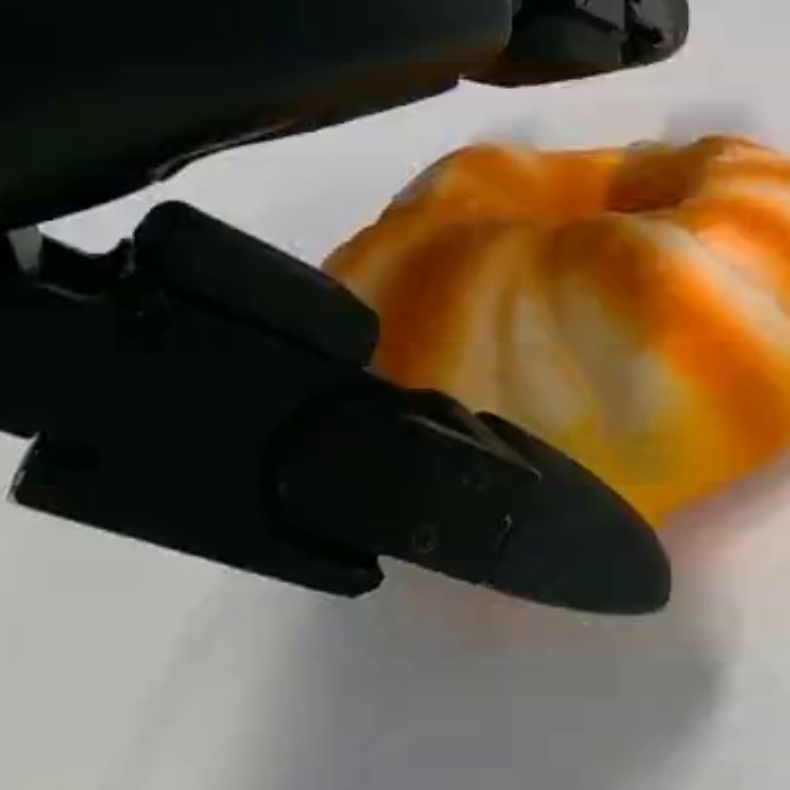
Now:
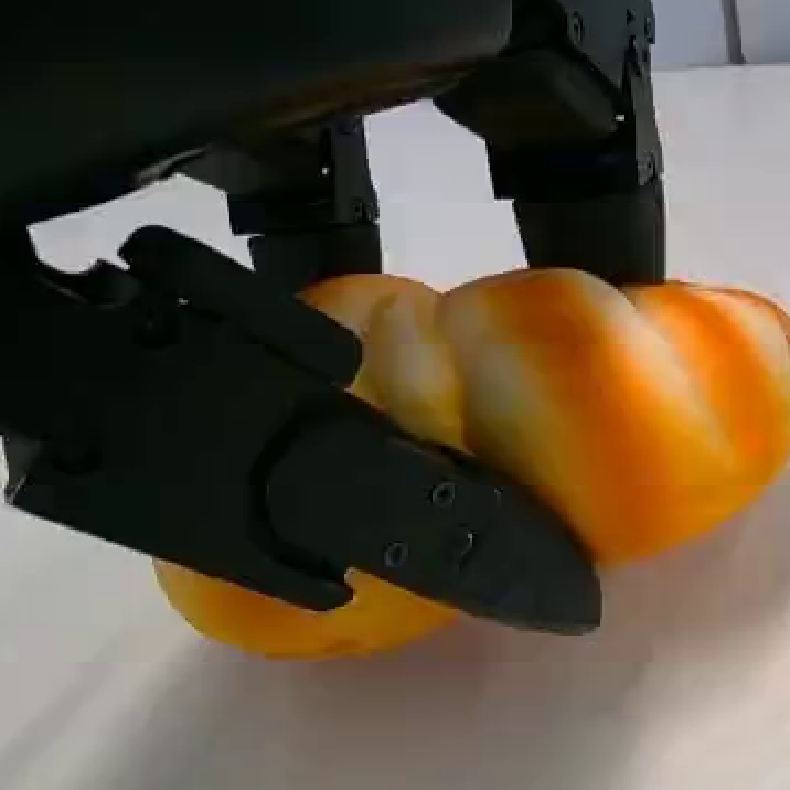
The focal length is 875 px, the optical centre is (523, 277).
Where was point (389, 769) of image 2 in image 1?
[445, 635]
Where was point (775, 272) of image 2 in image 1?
[781, 42]
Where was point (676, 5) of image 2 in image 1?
out of view
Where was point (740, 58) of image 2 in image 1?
out of view
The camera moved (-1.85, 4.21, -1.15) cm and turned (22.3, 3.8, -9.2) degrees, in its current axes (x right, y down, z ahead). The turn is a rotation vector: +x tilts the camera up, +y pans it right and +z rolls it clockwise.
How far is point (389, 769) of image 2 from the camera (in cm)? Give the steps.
Same point in image 1: (445, 635)
Lens distortion: too large to triangulate
Depth ~ 13.6 cm
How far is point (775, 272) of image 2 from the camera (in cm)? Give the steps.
Same point in image 1: (781, 42)
Lens distortion: small
Without the rotation = (781, 42) rotated by (-22.3, -3.8, 9.2) degrees = (720, 426)
Parallax in y = 426 - 272 = 154 px
Pixels from centre = 426 - 277 = 149 px
Depth = (focal length * move down - pixels from centre * move ahead) / parallax = (875 * 4.21 - 149 * (-1.15)) / 154 = (3683.75 - (-171.35)) / 154 = 3855.1 / 154 = 25.0 cm
